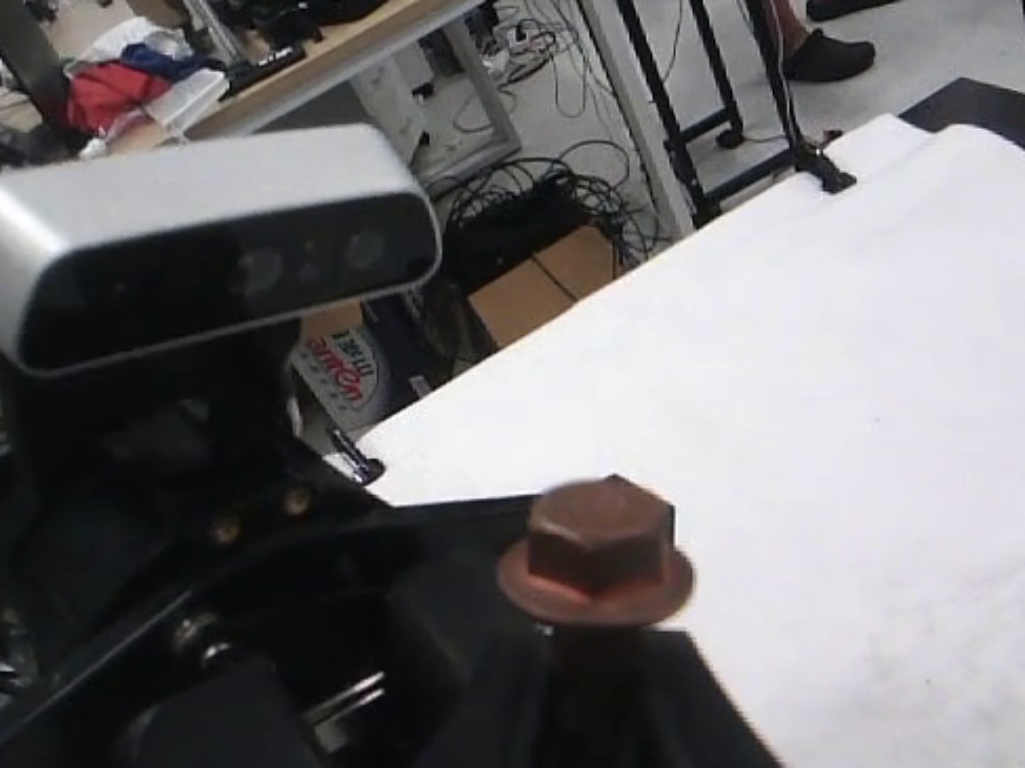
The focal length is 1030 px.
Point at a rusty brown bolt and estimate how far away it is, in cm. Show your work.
Location: (598, 562)
Endpoints: (510, 551), (676, 551)
Apparent size = 676 - 510 = 166 px
Physical size ≈ 1.7 cm
Depth = focal length · physical size / apparent size = 1030 · 1.7 / 166 = 10.5 cm
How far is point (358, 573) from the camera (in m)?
0.188
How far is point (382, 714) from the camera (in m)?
0.188
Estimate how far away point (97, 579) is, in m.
0.184
